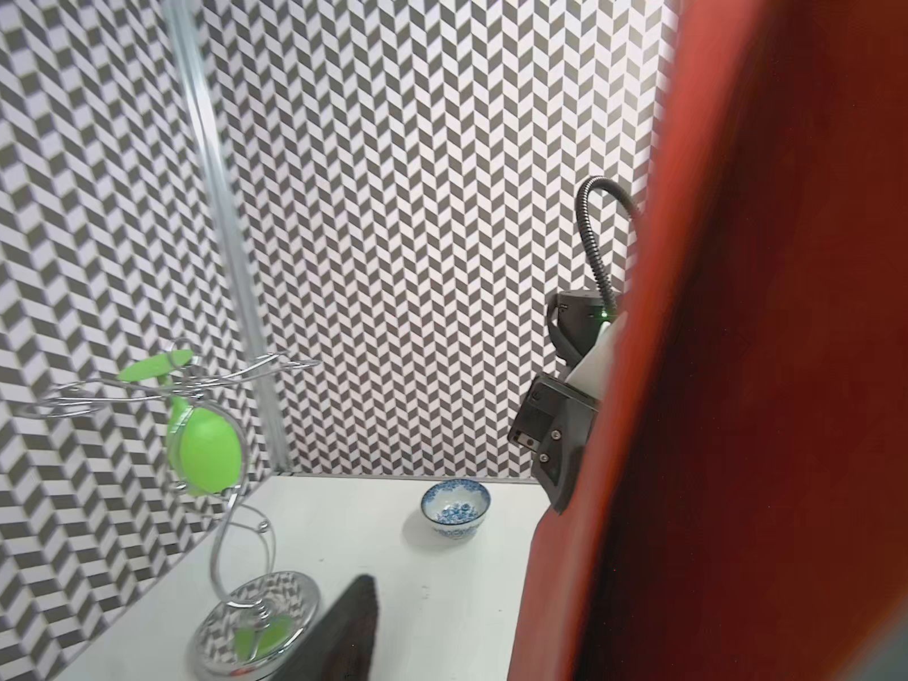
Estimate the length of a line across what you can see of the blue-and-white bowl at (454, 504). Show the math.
True size ≈ 10.7 cm
Edges: (443, 536), (464, 480)
Size in pixels = √((464 - 443)² + (536 - 480)²) = 60 px
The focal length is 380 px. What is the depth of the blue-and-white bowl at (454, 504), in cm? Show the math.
Distance from the camera = focal length × true size / size in pixels = 380 × 10.7 / 60 = 67.8 cm
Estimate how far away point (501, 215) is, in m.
0.707
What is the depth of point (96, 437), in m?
0.524
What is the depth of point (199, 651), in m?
0.464
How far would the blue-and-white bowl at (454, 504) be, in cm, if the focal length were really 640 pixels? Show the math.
Distance from the camera = focal length × true size / size in pixels = 640 × 10.7 / 60 = 114.1 cm
